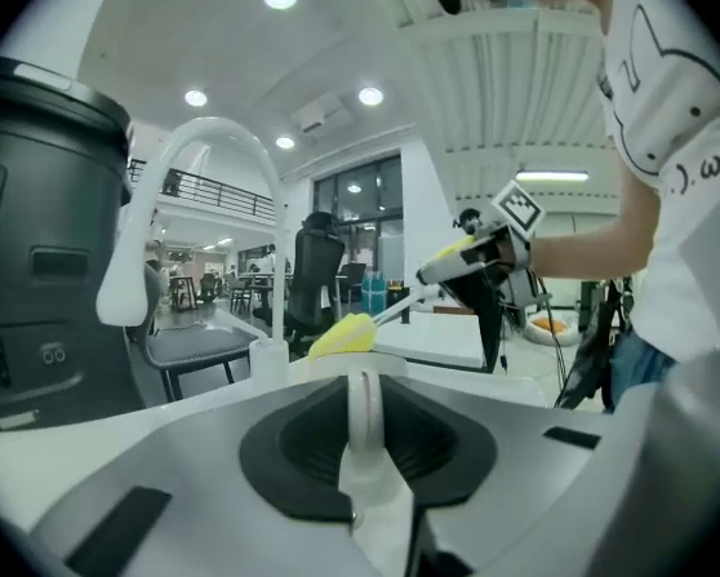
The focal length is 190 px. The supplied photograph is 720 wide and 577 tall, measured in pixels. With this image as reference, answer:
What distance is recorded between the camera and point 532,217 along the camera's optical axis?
187 millimetres

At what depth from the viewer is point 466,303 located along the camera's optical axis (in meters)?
0.266

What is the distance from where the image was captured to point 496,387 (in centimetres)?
29.2

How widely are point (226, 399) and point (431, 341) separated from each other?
1.975 feet

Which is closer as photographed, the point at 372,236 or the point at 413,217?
the point at 413,217

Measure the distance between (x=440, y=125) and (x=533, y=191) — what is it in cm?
304.4

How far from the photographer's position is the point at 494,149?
6.688 feet

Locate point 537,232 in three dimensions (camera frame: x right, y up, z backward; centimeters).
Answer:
(21.9, 6.7, -18.3)

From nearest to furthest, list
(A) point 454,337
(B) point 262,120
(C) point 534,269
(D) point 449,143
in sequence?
(C) point 534,269
(A) point 454,337
(D) point 449,143
(B) point 262,120

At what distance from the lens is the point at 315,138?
4594 mm

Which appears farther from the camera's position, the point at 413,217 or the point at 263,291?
the point at 413,217

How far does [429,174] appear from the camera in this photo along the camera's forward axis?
405.7 centimetres

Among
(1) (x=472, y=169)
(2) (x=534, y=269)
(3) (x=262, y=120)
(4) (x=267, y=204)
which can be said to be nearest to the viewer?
(2) (x=534, y=269)

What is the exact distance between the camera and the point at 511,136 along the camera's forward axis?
5.636 feet

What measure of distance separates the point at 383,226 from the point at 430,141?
326.4cm

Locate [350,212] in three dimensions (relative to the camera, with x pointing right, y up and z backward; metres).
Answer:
(-0.296, 2.312, -5.625)

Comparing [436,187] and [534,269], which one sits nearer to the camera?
[534,269]

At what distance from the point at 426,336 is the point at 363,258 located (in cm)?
496.6

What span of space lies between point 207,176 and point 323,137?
11.138 ft

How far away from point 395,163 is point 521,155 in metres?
3.470

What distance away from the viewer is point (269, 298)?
127.2cm

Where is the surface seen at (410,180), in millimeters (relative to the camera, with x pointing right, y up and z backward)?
(1247, 2658, -4282)

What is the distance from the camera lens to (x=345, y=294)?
2788 mm
